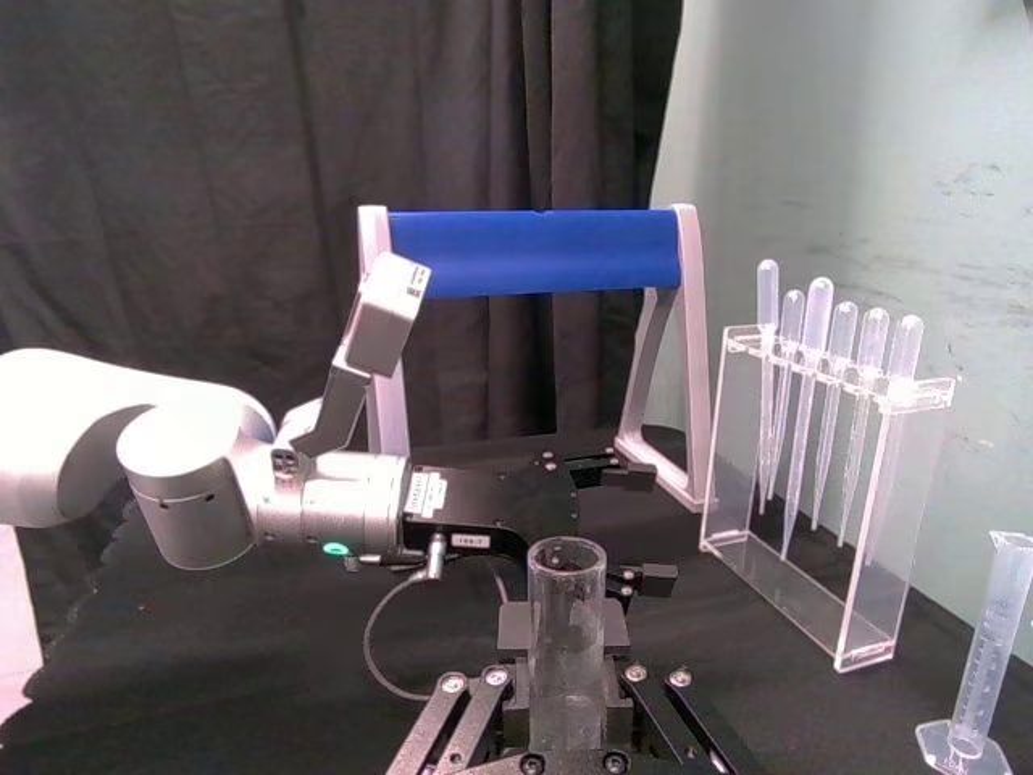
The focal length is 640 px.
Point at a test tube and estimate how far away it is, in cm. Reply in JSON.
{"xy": [568, 590], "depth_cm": 14.1}
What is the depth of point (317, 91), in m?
1.011
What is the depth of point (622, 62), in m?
0.819
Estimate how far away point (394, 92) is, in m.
1.032
